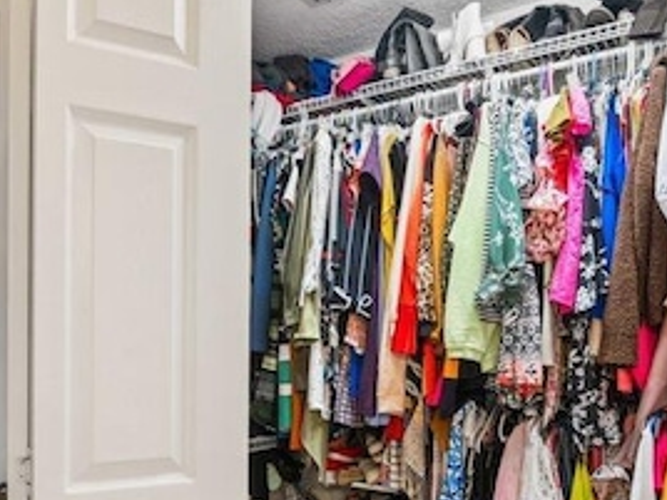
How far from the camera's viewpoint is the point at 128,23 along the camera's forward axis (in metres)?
1.23

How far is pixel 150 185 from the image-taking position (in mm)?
1238

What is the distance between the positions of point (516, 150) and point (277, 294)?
0.85 meters

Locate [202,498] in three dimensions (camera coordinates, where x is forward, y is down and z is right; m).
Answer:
(1.23, 0.46, -0.24)

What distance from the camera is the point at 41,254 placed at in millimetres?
1071

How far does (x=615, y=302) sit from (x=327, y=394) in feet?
2.82

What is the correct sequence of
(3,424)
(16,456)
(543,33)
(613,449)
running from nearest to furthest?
(16,456), (3,424), (613,449), (543,33)

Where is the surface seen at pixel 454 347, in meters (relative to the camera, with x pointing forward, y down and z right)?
(1.98, 0.27, 0.32)

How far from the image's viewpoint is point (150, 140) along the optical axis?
1.25 metres

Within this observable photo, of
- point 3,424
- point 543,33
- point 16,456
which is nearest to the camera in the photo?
point 16,456

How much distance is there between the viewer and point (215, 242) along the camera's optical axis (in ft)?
4.34

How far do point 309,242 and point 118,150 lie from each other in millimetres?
1137

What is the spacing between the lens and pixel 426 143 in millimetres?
2196

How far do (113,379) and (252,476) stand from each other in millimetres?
1460

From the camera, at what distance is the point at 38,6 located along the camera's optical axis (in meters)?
1.12

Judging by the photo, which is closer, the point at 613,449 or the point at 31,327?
the point at 31,327

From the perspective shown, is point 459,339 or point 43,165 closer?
point 43,165

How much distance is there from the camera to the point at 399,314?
2.09 meters

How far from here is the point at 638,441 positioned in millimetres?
1842

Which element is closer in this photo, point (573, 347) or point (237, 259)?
point (237, 259)

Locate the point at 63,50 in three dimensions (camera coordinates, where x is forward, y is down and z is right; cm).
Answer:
(114, -32, -44)

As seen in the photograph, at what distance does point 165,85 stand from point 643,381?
1.35 meters

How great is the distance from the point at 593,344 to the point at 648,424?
0.23 meters
